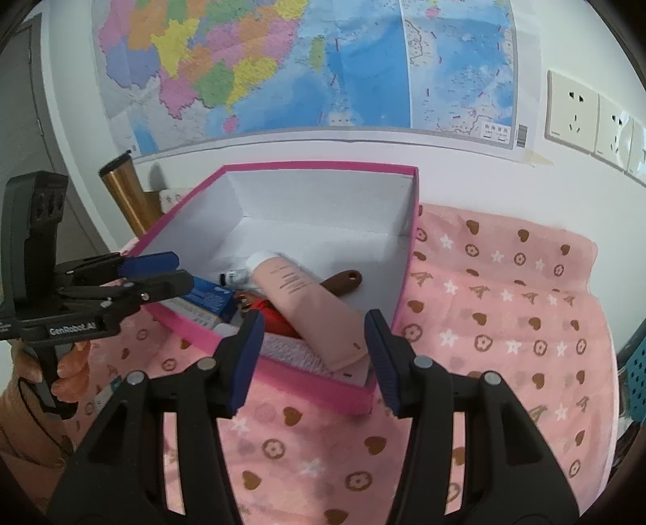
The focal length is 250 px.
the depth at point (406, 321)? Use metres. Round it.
0.24 metres
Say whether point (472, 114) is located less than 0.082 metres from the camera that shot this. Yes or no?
No
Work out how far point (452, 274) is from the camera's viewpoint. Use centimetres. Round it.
27 centimetres
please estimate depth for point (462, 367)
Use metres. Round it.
0.19 metres
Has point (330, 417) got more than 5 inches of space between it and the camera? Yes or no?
Yes
